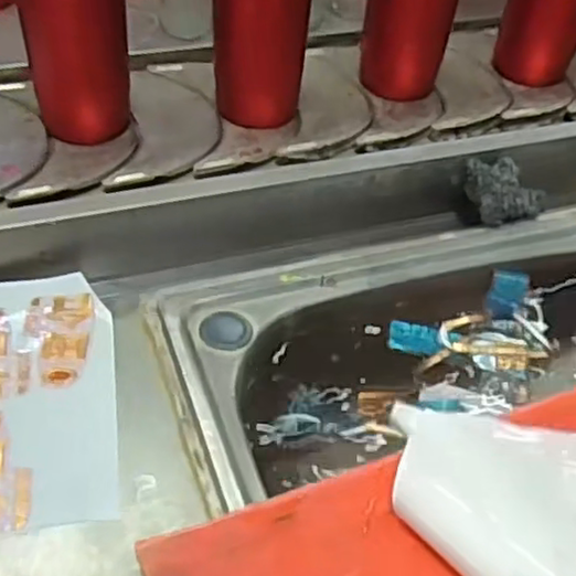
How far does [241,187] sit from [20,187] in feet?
0.591

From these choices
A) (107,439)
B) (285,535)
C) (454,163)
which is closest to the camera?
(285,535)

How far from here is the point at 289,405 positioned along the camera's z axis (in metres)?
0.561

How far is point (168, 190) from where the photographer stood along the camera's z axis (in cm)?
63.8

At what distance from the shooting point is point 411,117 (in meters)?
0.721

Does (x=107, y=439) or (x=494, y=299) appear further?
(x=494, y=299)

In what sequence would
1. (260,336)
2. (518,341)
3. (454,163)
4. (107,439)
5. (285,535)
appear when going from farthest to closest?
1. (454,163)
2. (518,341)
3. (260,336)
4. (107,439)
5. (285,535)

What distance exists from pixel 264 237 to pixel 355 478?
276 millimetres

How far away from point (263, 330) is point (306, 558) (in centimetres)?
18.0

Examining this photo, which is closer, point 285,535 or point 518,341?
point 285,535

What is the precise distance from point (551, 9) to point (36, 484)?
628 millimetres

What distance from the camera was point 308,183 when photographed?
65.2 cm

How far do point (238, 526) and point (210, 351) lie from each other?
0.472 ft

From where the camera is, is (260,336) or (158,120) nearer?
(260,336)

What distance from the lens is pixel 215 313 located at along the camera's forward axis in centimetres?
56.3

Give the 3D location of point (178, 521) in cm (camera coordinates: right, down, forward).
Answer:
(-6.5, 13.7, 44.4)

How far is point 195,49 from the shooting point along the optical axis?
2.588 feet

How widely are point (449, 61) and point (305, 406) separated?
17.08 inches

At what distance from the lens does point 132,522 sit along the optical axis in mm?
439

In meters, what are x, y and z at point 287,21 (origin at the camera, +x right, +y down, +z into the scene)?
(-0.001, -0.222, 0.643)

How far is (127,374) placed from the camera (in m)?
0.520

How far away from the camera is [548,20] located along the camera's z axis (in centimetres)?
74.8

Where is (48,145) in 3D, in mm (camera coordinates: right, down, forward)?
(-207, -123, 659)
